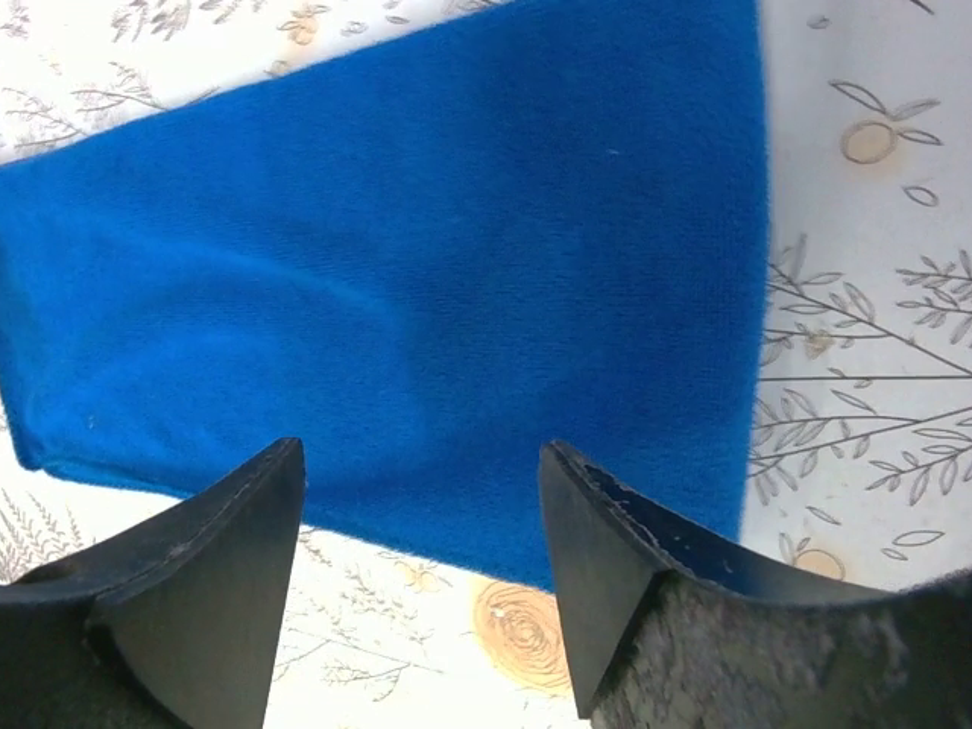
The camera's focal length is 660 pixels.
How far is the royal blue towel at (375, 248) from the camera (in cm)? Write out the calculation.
Actual span ≈ 15.8 cm
Edge pixels: (325, 62), (461, 563)
Span in the image = √((461 - 325)² + (563 - 62)²) = 519 px
Depth = focal length · actual span / span in the image = 660 · 15.8 / 519 = 20.1 cm
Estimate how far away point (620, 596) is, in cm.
8.7
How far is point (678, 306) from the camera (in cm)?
15.7
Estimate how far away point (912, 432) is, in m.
0.140
